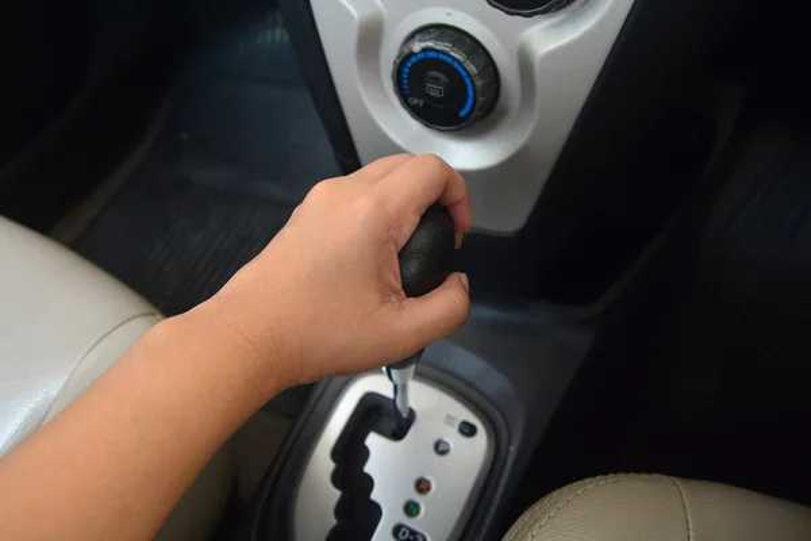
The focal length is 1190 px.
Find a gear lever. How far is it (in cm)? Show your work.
Location: (421, 283)
Edges: (402, 421), (437, 204)
Span in the image = √((437 - 402)² + (421 - 204)²) = 220 px
Physical span ≈ 12.4 cm
Distance = focal length · physical span / span in the image = 1190 · 12.4 / 220 = 67.1 cm
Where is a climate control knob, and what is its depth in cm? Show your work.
Location: (445, 77)
Edges: (403, 43), (487, 112)
Span in the image = √((487 - 403)² + (112 - 43)²) = 109 px
Physical span ≈ 6.4 cm
Distance = focal length · physical span / span in the image = 1190 · 6.4 / 109 = 69.9 cm
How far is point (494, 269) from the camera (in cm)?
86.7
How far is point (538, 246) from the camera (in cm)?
83.4
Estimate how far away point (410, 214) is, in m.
0.669
